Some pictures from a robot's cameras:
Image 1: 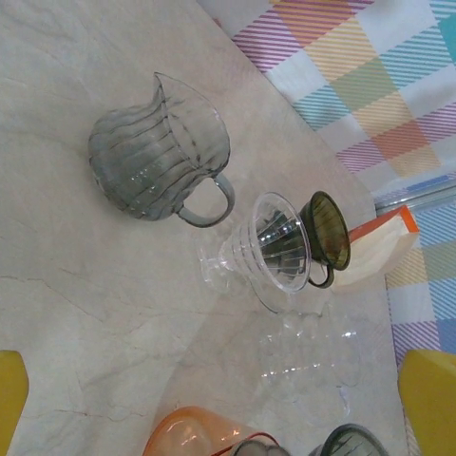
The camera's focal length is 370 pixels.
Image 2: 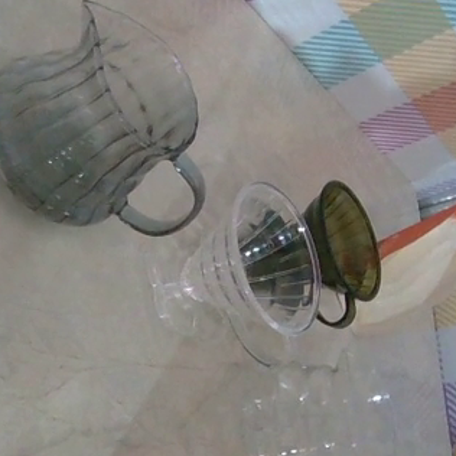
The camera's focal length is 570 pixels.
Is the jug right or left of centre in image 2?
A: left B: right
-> A
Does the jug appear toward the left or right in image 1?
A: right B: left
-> B
